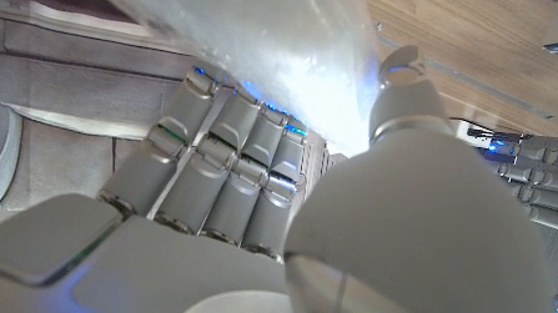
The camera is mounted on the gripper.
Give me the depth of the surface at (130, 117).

554 mm

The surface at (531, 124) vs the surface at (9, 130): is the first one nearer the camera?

no

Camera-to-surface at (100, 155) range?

549 mm

